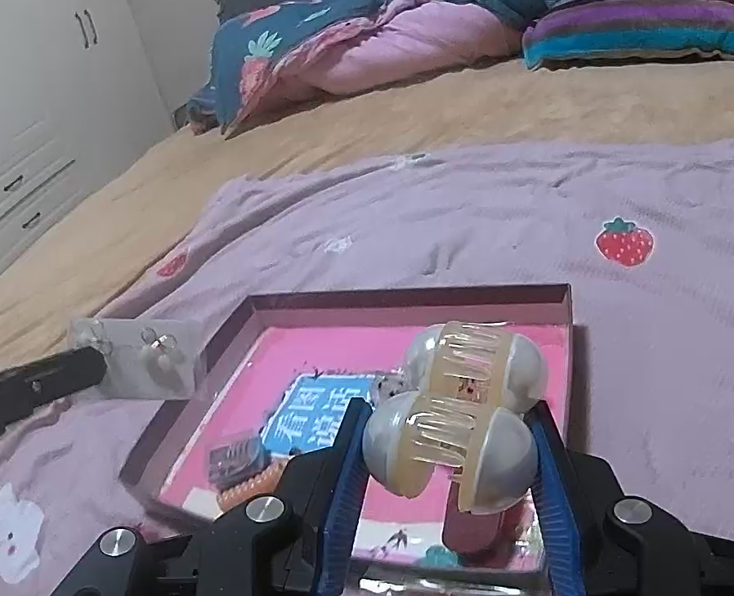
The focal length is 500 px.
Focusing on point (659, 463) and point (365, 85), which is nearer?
point (659, 463)

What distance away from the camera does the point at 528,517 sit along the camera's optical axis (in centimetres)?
25.3

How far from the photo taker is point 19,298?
0.922m

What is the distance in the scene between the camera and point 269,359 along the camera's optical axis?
45.5 centimetres

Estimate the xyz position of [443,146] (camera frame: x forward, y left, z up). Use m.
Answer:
(0.779, -0.119, 0.245)

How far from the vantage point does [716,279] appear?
34.4cm

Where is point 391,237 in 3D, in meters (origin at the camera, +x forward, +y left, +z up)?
(0.558, -0.027, 0.067)

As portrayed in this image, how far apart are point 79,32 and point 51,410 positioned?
2.551 meters

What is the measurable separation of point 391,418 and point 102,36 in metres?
3.024

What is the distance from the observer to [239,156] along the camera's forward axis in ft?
3.821

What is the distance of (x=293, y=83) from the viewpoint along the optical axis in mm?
1318

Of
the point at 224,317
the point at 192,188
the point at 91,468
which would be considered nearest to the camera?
the point at 91,468

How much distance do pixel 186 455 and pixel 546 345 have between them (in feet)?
0.990

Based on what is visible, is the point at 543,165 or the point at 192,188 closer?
the point at 543,165

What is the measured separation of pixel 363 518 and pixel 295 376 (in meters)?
0.161

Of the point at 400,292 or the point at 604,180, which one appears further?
the point at 604,180

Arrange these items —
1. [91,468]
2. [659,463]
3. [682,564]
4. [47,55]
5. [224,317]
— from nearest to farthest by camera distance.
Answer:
[682,564] → [659,463] → [91,468] → [224,317] → [47,55]

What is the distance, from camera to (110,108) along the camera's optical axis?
2386mm

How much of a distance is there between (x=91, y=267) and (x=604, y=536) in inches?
39.72

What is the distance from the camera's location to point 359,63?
1238 mm

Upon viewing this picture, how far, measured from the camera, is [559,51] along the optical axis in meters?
0.998

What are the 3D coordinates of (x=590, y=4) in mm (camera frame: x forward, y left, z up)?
(952, -502, 701)

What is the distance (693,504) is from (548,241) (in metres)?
0.303
